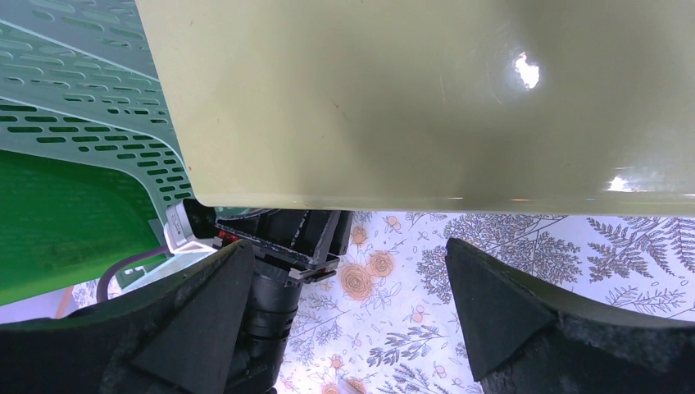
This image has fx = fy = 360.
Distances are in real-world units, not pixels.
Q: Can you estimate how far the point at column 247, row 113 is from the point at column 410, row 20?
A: About 9.9 cm, straight-line.
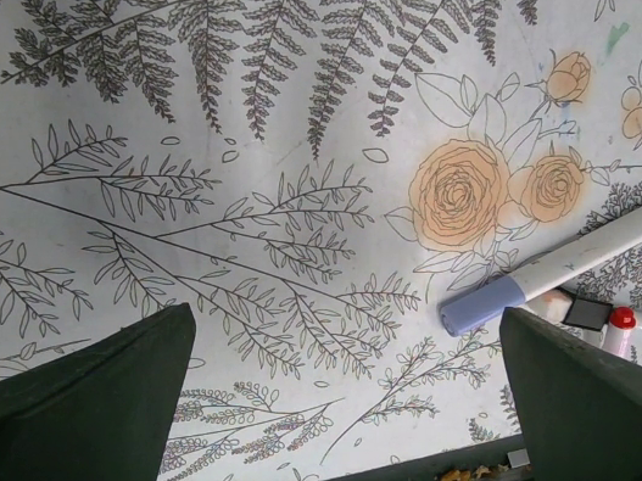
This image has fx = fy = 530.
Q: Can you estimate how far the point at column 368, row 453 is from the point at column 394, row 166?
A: About 11.6 cm, straight-line.
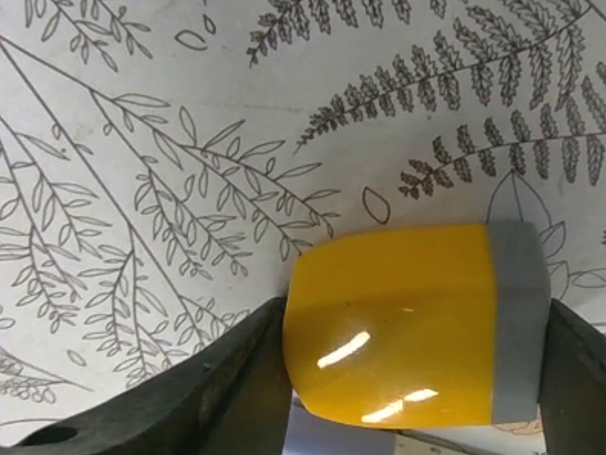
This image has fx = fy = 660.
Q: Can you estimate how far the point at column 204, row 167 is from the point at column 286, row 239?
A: About 2.3 cm, straight-line.
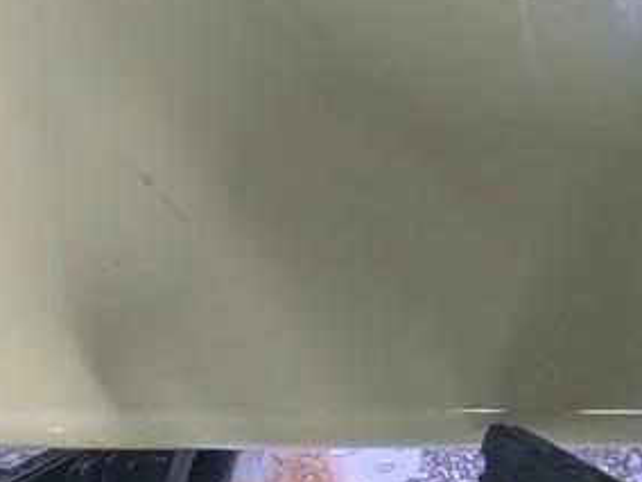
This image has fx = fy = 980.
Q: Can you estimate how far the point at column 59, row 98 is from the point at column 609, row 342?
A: About 9.1 cm, straight-line.
